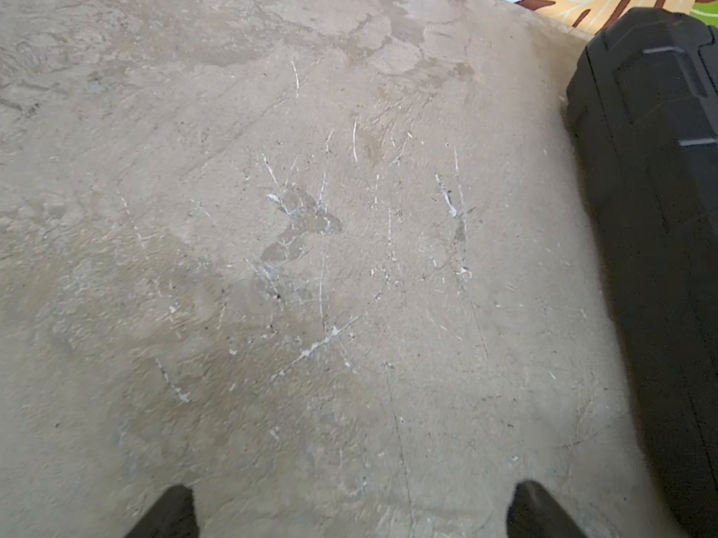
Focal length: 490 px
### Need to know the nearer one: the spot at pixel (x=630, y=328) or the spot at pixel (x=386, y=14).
the spot at pixel (x=630, y=328)

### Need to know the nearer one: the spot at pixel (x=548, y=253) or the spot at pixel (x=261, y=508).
the spot at pixel (x=261, y=508)

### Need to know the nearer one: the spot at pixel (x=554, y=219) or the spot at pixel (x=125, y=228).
the spot at pixel (x=125, y=228)

